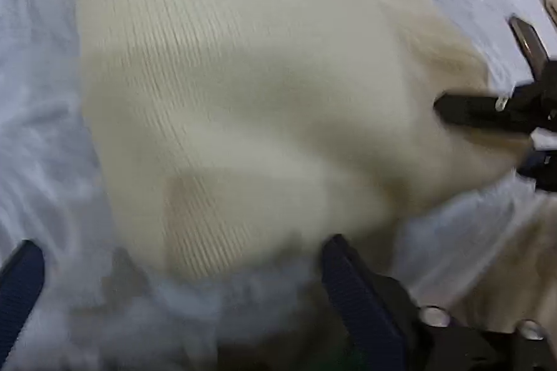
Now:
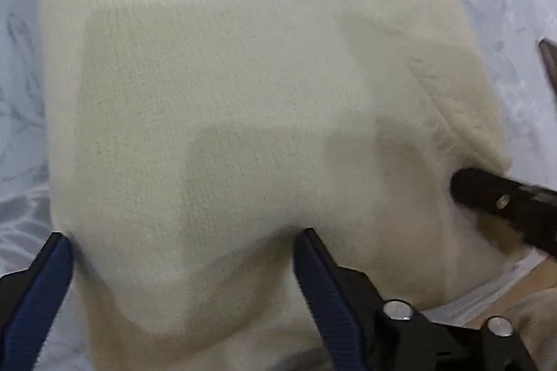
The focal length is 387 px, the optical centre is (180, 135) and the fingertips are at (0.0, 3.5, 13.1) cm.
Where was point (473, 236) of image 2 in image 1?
[463, 144]
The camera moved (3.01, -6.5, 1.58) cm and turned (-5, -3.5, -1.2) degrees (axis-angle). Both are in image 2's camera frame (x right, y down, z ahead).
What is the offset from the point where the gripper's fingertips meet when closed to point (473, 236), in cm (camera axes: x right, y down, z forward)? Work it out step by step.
Same point in image 1: (463, 144)
Lens distortion: too large to triangulate
Estimated depth ≈ 13.6 cm
Right of the camera ≈ 13.5 cm
Down from the camera ≈ 4.7 cm
From the fingertips = (right, down, depth) - fingertips = (13.5, 4.7, 13.6) - (0.0, 3.5, 13.1) = (13.5, 1.2, 0.5) cm
Is that point where the fingertips would close? no
